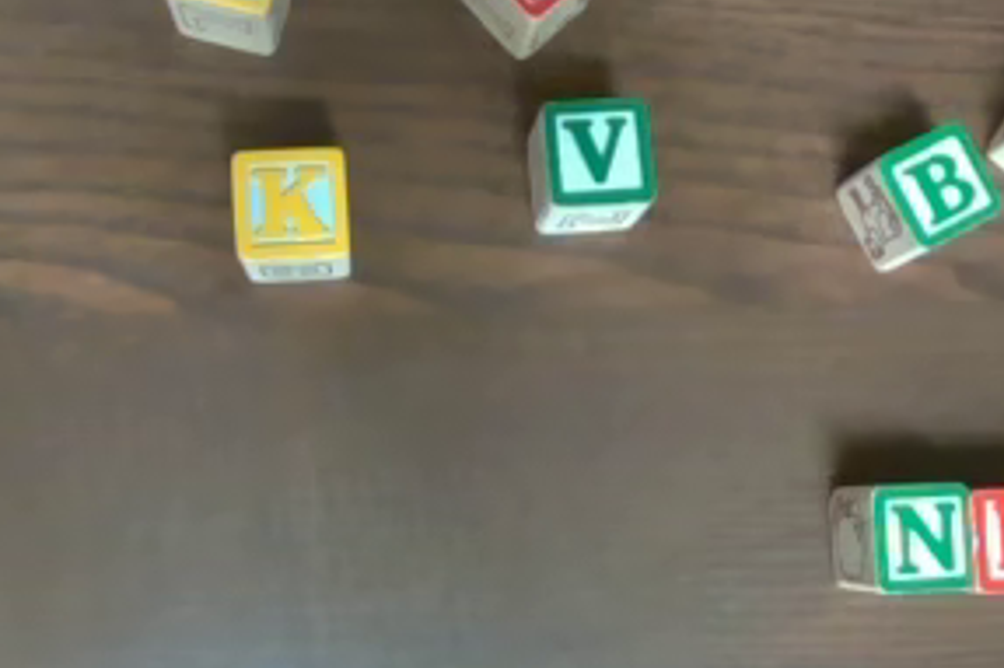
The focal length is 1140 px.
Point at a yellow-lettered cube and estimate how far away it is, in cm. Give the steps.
Pixel: (292, 183)
Edge pixels: (288, 153), (296, 282)
Size in pixels = sqrt((296 - 288)**2 + (282 - 153)**2) = 129 px
True size ~ 3.5 cm
Distance from the camera = focal length * true size / size in pixels = 1140 * 3.5 / 129 = 30.9 cm
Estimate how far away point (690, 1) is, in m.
0.356
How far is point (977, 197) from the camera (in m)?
0.329
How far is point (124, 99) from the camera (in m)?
0.335
